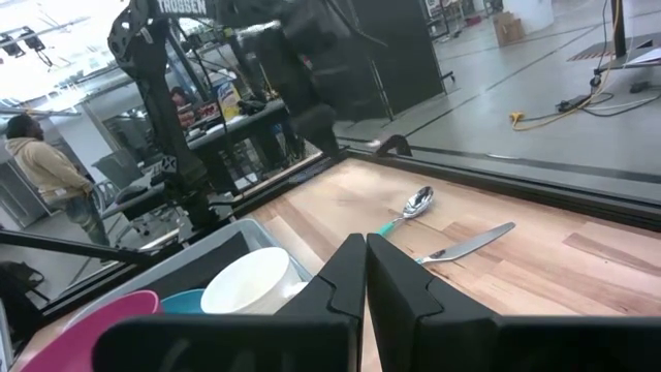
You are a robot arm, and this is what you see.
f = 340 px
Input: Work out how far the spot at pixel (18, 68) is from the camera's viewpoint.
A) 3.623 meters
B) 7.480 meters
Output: A
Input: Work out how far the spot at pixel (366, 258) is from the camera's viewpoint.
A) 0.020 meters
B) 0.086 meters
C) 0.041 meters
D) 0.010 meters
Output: B
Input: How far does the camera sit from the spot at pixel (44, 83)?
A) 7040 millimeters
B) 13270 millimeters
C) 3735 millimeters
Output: C
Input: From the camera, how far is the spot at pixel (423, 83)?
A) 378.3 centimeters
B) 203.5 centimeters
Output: A
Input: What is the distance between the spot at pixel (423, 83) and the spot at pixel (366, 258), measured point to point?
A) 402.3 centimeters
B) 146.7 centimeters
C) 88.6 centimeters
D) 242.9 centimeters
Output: A
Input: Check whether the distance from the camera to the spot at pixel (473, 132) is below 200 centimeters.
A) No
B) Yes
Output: A
